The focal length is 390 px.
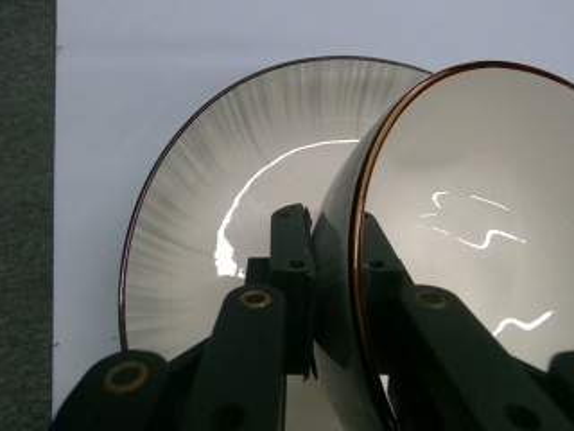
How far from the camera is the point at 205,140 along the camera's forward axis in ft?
0.457

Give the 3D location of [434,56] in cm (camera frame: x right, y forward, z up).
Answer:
(8.2, 21.5, 8.7)

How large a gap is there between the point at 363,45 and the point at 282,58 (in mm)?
47

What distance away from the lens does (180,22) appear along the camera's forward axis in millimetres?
187

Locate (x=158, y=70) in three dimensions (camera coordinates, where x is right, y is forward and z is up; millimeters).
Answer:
(-58, 175, 65)

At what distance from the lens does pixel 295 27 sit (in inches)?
7.90

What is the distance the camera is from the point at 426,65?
211 millimetres

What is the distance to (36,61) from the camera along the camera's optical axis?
2.869ft

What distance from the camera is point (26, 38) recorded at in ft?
2.914

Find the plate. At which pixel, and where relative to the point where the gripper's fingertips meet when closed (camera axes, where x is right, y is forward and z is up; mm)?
[230,189], offset (-29, 36, 18)

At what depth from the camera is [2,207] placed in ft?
2.492

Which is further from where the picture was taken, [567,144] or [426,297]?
[567,144]

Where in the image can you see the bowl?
(494, 236)

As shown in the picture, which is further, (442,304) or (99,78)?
(99,78)

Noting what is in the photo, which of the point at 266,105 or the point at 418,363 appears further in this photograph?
the point at 266,105

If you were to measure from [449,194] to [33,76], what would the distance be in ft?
3.309

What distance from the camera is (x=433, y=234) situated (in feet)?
0.458

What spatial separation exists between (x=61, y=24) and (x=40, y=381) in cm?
71.9

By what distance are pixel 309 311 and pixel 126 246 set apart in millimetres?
70
